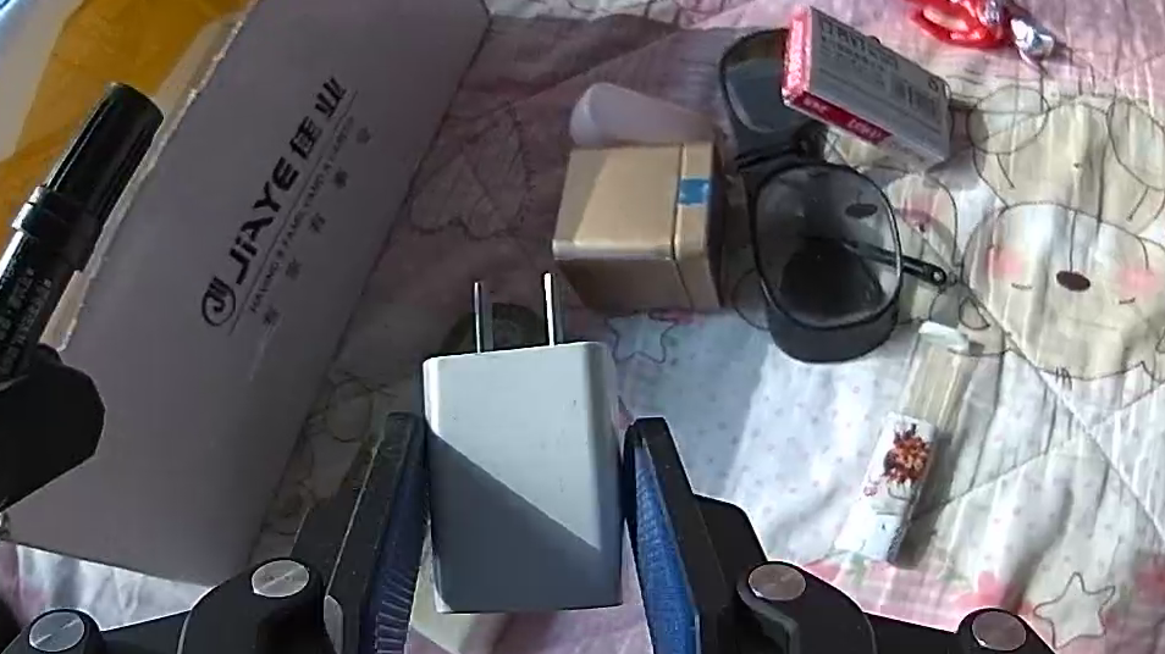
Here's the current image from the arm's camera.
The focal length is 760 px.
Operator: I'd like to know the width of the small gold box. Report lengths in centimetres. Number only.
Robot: 5.5
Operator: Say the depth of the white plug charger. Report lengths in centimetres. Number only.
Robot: 11.3
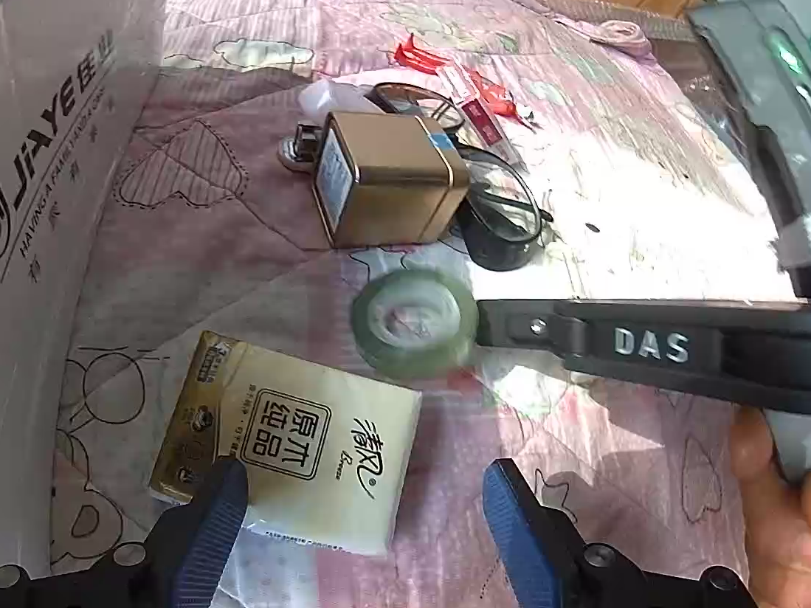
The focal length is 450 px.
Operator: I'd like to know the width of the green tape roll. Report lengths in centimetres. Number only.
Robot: 4.8
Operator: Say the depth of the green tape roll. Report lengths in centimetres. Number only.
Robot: 17.3
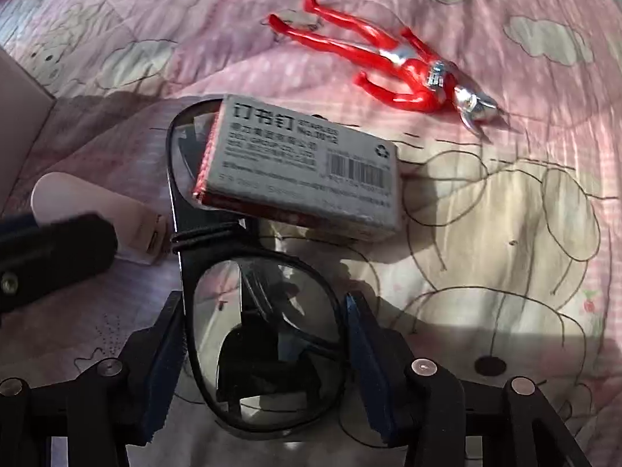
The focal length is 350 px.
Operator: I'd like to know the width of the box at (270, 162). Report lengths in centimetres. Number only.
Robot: 3.8
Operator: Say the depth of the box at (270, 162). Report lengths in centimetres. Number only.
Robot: 10.9
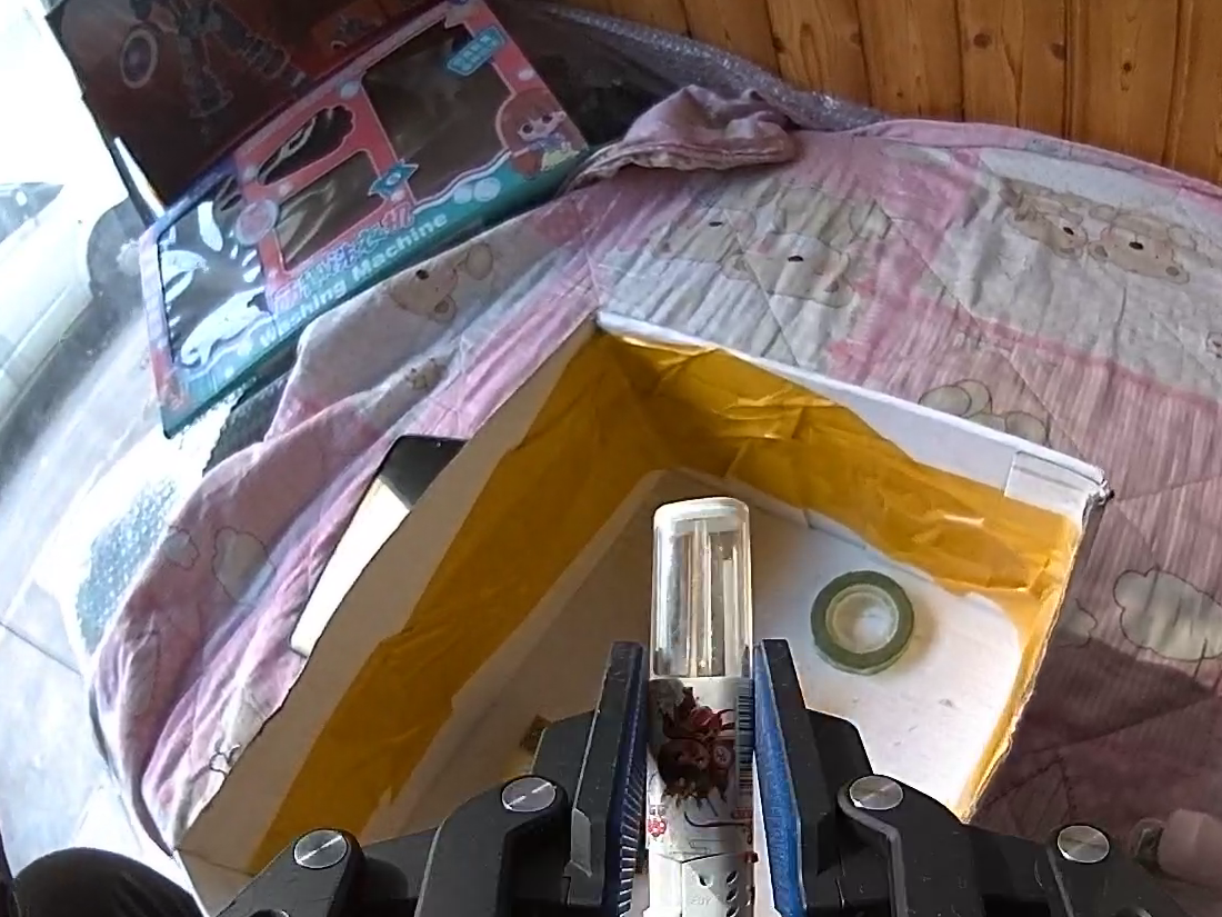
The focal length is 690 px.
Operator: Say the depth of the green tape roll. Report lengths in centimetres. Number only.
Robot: 31.3
